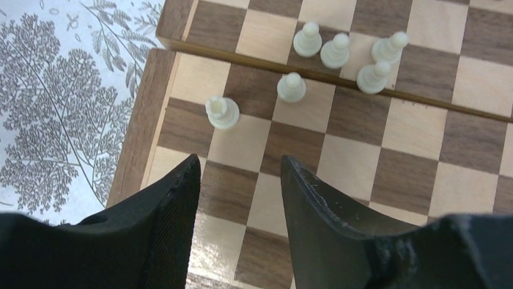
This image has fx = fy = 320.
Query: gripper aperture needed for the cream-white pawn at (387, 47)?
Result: About 1.4 cm, judging by the image.
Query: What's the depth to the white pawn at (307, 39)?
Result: 16.9 cm from the camera.
